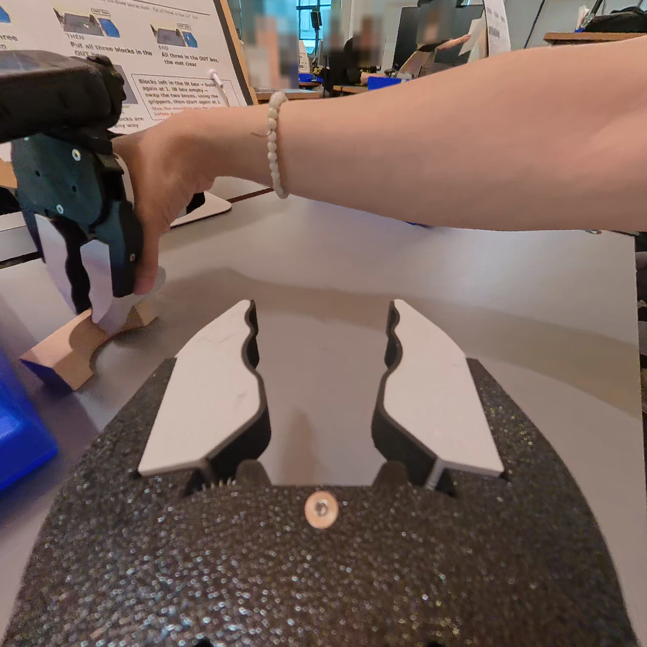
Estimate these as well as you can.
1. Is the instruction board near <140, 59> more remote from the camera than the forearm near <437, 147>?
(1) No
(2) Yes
(2) Yes
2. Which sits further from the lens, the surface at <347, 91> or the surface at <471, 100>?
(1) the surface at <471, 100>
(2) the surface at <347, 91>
(2) the surface at <347, 91>
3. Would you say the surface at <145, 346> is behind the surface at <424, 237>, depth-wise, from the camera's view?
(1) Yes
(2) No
(2) No
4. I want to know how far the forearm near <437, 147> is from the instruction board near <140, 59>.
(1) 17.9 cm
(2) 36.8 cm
(2) 36.8 cm
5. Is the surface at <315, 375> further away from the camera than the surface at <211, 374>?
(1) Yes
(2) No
(1) Yes
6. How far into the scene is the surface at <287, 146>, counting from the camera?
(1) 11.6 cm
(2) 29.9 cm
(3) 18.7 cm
(3) 18.7 cm
